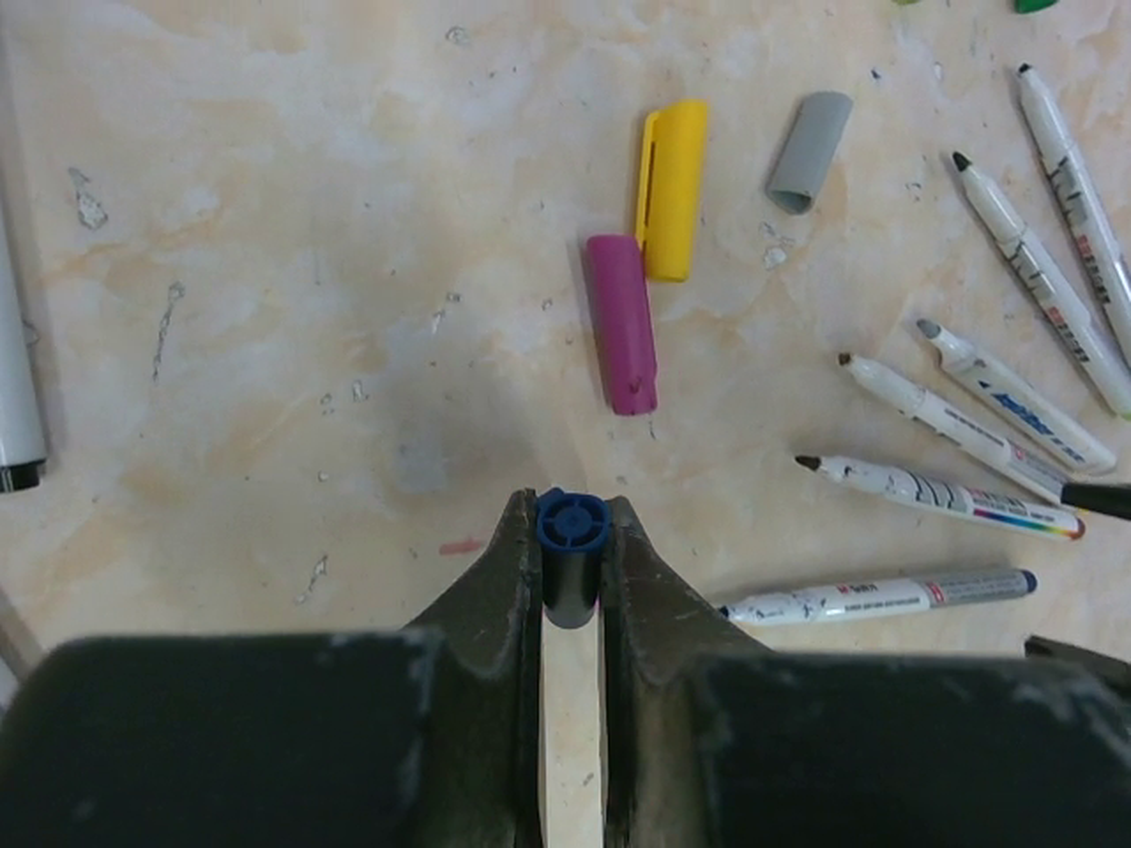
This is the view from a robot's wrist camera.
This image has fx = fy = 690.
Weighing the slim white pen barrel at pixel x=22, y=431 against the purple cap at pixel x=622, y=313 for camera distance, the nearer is the slim white pen barrel.
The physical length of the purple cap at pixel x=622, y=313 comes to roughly four centimetres.
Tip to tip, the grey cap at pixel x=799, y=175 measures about three centimetres.
